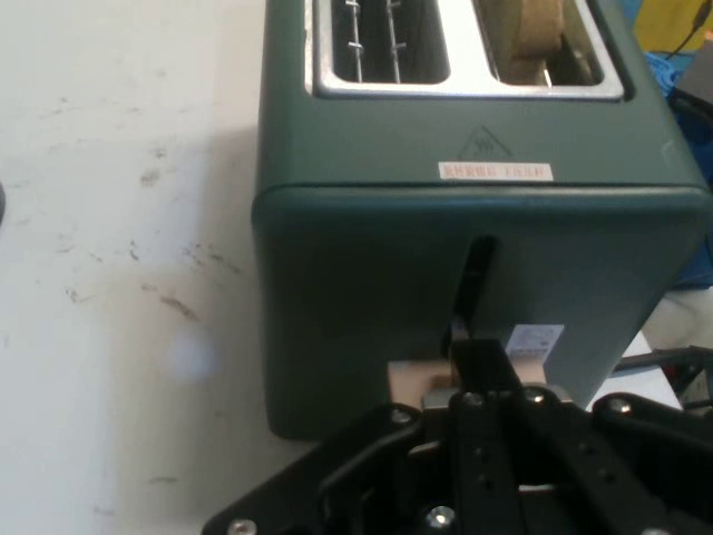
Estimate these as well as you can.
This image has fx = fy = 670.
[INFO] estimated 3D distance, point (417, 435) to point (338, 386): 11.4 centimetres
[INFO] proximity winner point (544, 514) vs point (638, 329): point (544, 514)
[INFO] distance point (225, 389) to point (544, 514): 22.0 centimetres
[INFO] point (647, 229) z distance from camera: 18.2 centimetres
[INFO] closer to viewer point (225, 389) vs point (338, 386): point (338, 386)
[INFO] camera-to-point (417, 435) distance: 13.4 centimetres
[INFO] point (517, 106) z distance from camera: 19.3 centimetres
